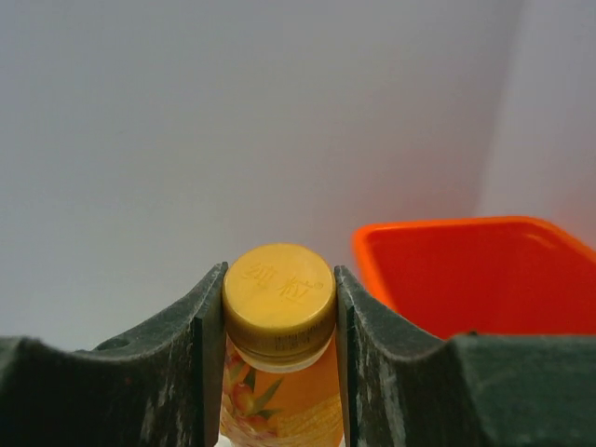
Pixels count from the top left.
- Please tell me the depth of the point at [463, 367] as seen from the camera. Answer in millimetres.
- 37 mm
- Please tell me the depth of the point at [327, 215] as seen from the camera. Answer in millimetres.
- 681 mm
- Please tell me the depth of the point at [305, 264] as seen from the camera. Answer in millimetres.
- 140 mm
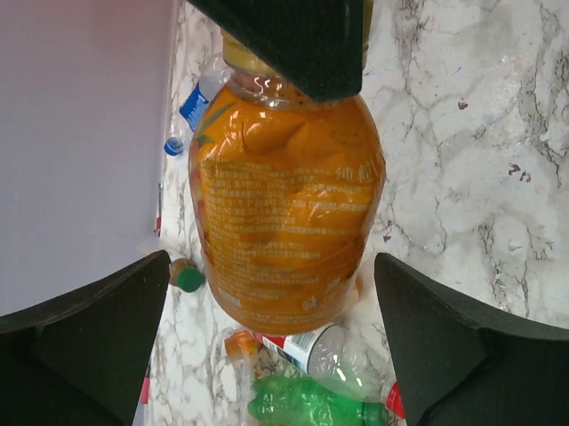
- Please tell me the depth of the point at [500, 400] as seen from the camera. Answer in millimetres.
- 64 mm
- Please tell me the depth of the point at [204, 287] as seen from the camera. Answer in millimetres.
- 598 mm
- Please tell me the depth of the point at [421, 171] as seen from the camera. Answer in millimetres.
- 359 mm
